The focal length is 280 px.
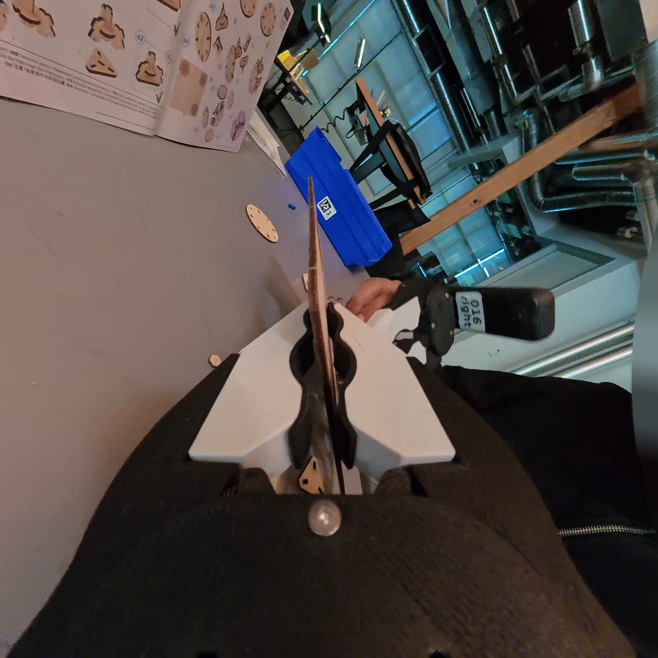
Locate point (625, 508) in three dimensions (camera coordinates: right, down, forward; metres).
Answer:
(0.292, 0.176, 0.271)

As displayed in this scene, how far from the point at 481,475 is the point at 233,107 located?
42.3 cm

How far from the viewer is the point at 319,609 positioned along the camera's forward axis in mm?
40

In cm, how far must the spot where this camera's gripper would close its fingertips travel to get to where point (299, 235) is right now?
34.1

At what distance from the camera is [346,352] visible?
0.100 metres

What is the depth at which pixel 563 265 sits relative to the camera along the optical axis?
129.63 inches

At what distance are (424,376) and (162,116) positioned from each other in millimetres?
307

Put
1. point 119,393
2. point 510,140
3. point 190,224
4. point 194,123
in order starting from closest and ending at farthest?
1. point 119,393
2. point 190,224
3. point 194,123
4. point 510,140

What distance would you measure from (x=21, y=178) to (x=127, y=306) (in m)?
0.075

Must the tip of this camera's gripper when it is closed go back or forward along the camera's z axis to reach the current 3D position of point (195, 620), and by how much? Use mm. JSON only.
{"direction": "back", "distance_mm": 114}

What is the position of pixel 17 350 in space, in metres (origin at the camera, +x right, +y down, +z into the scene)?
(-0.115, 0.008, 0.102)

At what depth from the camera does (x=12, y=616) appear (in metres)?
0.074

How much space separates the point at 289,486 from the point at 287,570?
14.9 cm

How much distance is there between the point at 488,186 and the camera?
2.628 m

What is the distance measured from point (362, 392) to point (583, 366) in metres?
3.464

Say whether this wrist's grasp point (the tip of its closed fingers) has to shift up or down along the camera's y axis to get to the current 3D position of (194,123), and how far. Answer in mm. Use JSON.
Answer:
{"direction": "up", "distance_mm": 192}

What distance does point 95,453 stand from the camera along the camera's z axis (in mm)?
104

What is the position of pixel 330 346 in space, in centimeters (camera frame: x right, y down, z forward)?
(0.1, 0.8, 11.9)

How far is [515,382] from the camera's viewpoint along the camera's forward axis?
0.436 meters

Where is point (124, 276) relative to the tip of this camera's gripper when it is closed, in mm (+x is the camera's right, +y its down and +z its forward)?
(-114, -15, 1)

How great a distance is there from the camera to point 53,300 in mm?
120

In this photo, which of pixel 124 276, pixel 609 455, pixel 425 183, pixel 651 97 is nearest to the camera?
pixel 124 276

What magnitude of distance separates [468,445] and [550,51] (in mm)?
4943

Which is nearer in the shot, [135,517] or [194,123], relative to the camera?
[135,517]

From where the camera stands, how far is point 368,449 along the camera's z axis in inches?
2.72

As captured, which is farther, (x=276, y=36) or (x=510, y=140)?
(x=510, y=140)

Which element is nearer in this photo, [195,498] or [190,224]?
[195,498]
